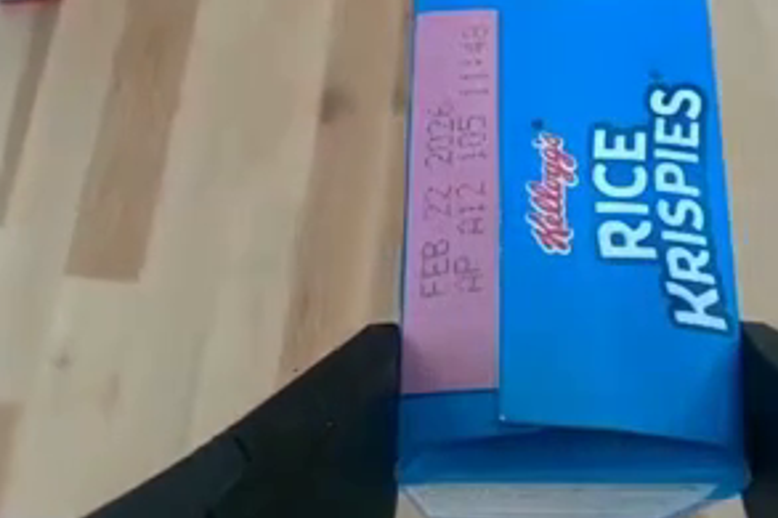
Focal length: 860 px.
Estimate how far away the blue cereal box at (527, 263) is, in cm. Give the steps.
Physical size ≈ 4.0 cm
Edge pixels: (405, 265), (731, 261)
Size in pixels = √((731 − 405)² + (265 − 261)²) = 326 px
Distance = focal length × physical size ÷ size in pixels = 860 × 4.0 ÷ 326 = 10.6 cm
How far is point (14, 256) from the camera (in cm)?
49.8
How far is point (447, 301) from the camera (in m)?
0.10
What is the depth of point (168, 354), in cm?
47.7
